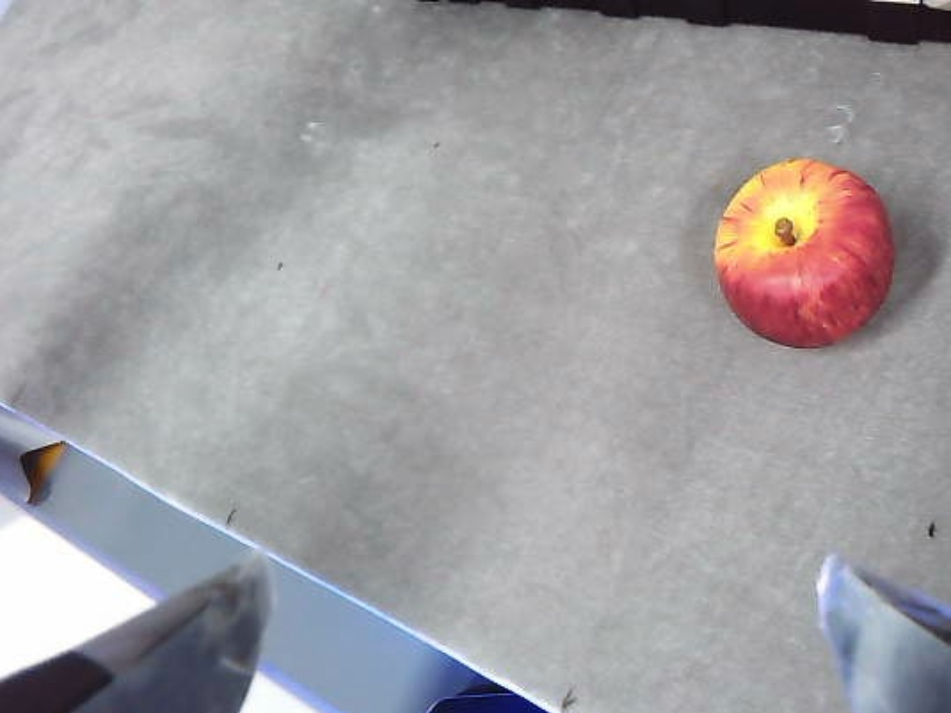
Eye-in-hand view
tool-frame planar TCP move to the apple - Right: 9.8 cm, then up: 2.4 cm
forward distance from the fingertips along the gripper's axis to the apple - 19.6 cm
